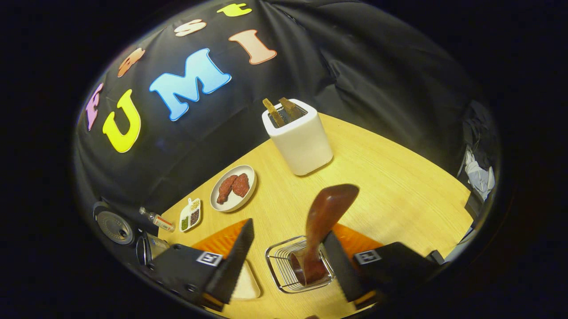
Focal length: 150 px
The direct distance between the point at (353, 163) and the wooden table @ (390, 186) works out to 11.3 cm.
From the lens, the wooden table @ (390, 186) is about 22.5 cm away.
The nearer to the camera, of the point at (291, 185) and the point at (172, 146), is the point at (291, 185).
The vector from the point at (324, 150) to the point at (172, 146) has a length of 68.8 cm.
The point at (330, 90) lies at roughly 69.2 cm from the camera.
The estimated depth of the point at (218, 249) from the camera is 7.6 cm.
